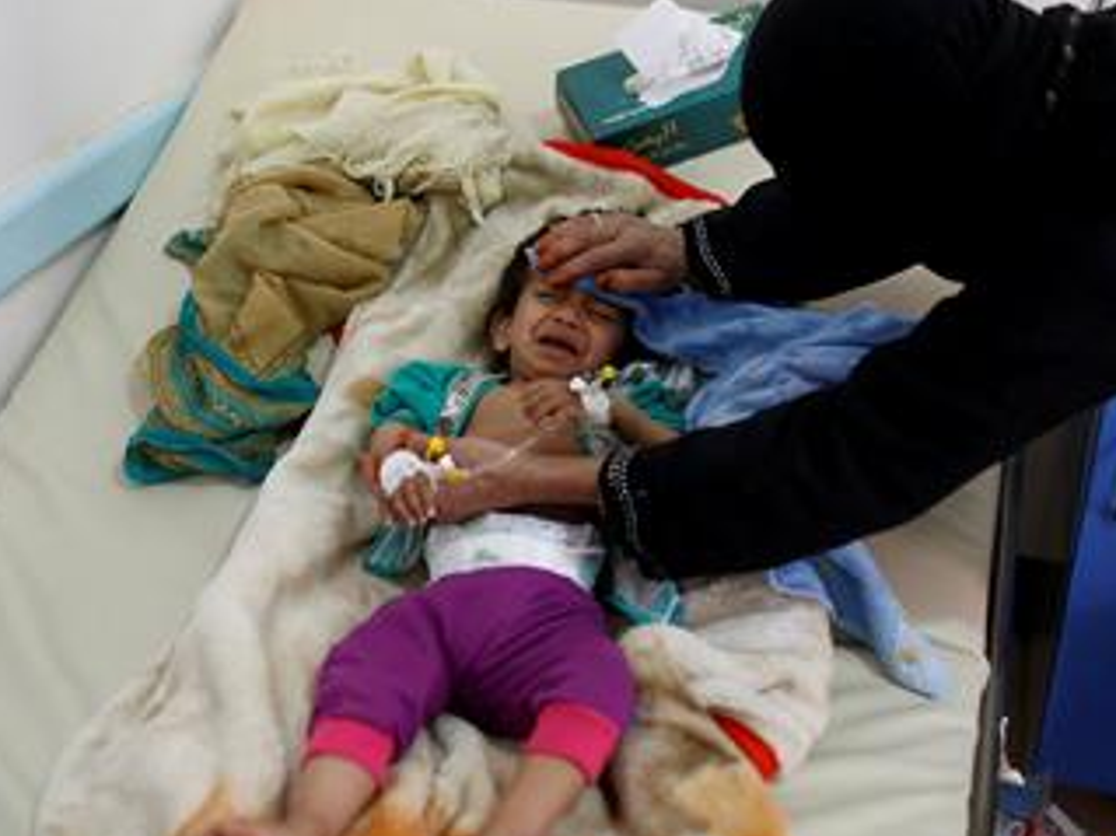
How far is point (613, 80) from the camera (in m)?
2.15
